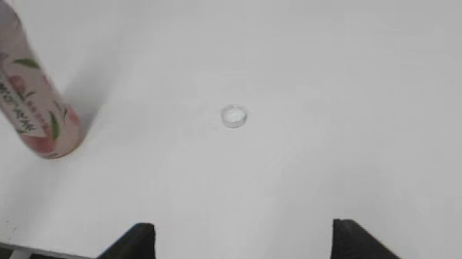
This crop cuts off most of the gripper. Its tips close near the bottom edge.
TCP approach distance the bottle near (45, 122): 28.7 centimetres.
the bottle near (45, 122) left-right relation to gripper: Left.
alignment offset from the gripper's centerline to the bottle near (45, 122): Left: 20.2 centimetres; down: 4.6 centimetres.
